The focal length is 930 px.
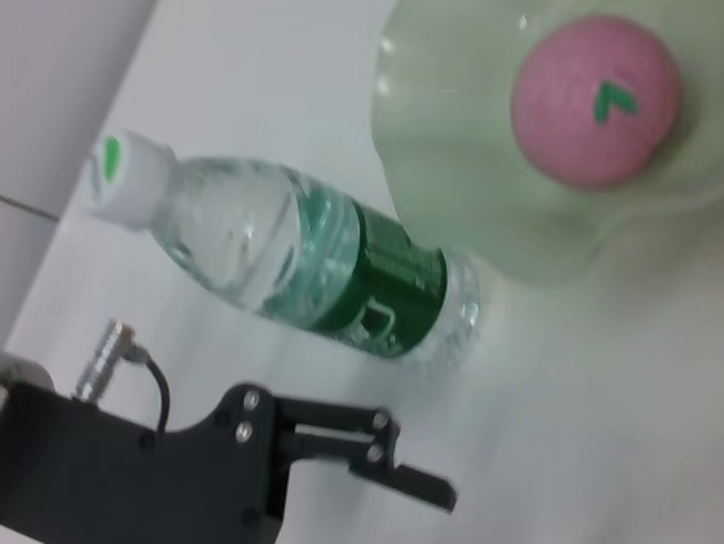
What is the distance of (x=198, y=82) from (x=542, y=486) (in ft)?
1.46

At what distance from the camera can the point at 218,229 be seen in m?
0.35

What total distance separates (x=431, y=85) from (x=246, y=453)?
21.4 centimetres

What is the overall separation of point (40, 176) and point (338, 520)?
0.51 m

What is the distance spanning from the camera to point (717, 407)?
0.33 metres

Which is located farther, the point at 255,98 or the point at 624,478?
the point at 255,98

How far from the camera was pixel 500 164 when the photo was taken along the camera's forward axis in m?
0.42

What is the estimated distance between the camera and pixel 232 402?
0.30 metres

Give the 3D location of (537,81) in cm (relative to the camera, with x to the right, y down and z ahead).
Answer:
(6.8, -7.4, 35.8)

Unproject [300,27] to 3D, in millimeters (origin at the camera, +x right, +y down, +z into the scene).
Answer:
(-41, -163, 621)

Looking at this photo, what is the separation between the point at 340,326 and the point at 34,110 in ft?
1.71

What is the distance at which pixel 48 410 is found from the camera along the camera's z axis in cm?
32.1

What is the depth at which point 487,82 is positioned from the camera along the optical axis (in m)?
0.44

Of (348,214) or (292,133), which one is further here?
(292,133)

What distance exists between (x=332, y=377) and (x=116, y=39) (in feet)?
1.52

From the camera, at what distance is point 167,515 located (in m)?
0.29

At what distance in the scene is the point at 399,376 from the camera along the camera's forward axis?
1.482 ft

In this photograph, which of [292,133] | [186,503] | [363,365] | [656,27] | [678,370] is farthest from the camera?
[292,133]

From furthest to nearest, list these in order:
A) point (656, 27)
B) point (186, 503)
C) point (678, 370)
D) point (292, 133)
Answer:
point (292, 133)
point (656, 27)
point (678, 370)
point (186, 503)

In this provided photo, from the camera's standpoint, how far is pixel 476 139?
0.43m

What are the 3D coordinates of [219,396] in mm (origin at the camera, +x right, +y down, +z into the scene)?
(-83, 72, 555)

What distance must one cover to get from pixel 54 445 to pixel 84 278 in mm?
439

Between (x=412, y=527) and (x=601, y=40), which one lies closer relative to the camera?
(x=601, y=40)
